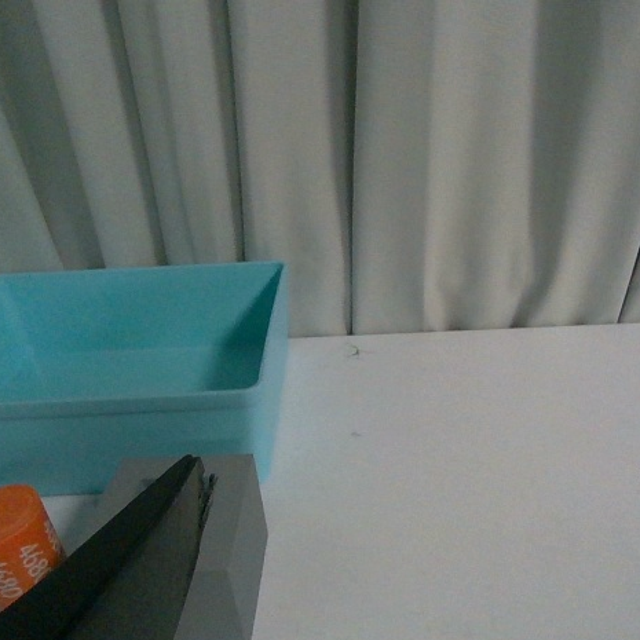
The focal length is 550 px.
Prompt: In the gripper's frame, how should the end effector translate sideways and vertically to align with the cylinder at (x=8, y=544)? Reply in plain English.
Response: Move 21.4 cm to the left and 19.5 cm down.

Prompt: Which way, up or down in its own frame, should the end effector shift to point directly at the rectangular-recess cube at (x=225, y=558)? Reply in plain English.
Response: It's down.

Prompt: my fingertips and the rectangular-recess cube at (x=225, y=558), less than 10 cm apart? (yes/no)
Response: no

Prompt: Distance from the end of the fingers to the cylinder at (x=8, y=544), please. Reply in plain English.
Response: Approximately 32.1 cm.

